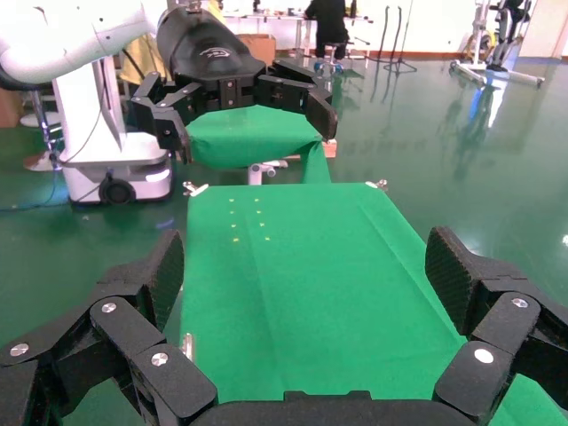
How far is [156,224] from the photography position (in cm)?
175.6

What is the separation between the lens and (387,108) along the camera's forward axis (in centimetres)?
331.2

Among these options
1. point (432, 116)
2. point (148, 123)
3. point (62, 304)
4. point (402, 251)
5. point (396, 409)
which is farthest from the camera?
point (432, 116)

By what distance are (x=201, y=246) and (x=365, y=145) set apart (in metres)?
2.027

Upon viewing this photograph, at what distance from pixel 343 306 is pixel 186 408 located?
27.31 inches

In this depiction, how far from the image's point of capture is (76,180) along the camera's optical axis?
1.822 meters

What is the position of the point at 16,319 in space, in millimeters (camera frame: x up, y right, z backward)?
(-360, -901, -1281)

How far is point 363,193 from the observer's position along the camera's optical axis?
3.624ft

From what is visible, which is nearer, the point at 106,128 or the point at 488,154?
the point at 106,128

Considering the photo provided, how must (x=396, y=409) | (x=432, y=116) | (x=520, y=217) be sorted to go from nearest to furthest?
(x=396, y=409), (x=520, y=217), (x=432, y=116)

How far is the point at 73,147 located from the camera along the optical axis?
5.728ft

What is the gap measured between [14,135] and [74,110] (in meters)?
1.315

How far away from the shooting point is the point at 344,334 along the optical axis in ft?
2.238

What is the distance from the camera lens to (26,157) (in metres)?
2.323

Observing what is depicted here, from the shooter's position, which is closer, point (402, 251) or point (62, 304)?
point (402, 251)

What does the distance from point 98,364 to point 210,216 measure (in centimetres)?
89.9

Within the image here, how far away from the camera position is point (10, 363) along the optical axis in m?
0.082

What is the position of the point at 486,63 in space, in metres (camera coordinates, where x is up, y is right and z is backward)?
(1.726, 2.341, -4.469)

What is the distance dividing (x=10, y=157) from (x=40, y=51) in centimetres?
228.9

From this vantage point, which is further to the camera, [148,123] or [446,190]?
[446,190]

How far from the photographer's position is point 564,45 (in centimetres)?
485.3

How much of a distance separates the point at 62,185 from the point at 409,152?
2107 millimetres

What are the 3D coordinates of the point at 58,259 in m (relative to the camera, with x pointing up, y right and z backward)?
(-0.188, -0.910, -1.542)
